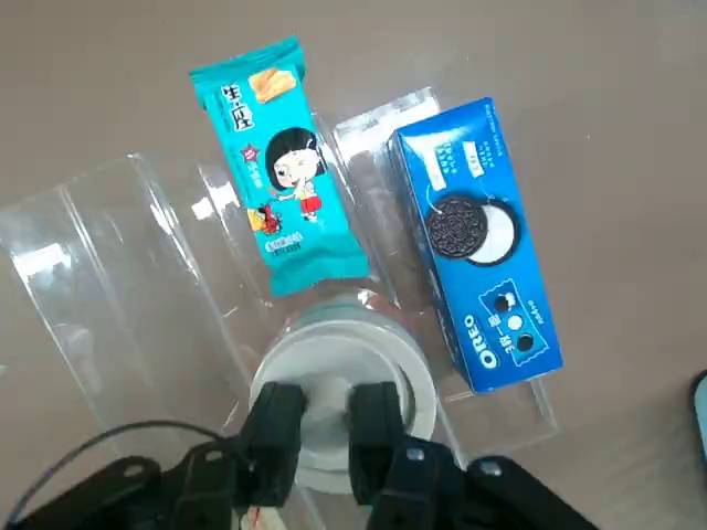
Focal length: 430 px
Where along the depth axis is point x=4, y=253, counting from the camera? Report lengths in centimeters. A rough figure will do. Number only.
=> 33
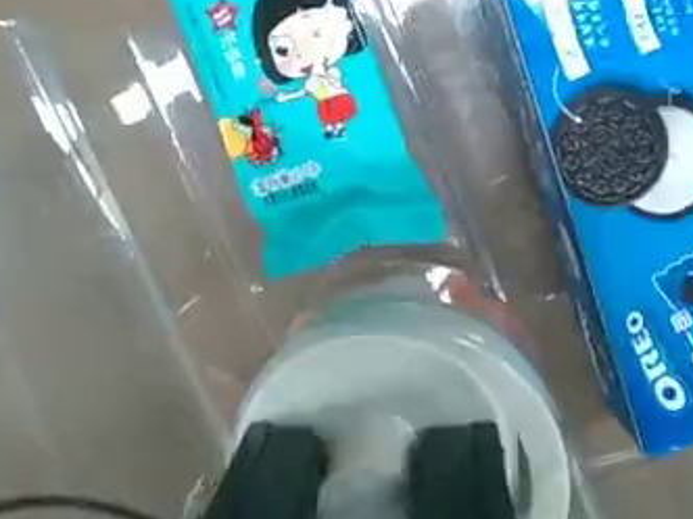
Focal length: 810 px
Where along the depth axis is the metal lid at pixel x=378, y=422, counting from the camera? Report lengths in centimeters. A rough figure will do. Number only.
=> 16
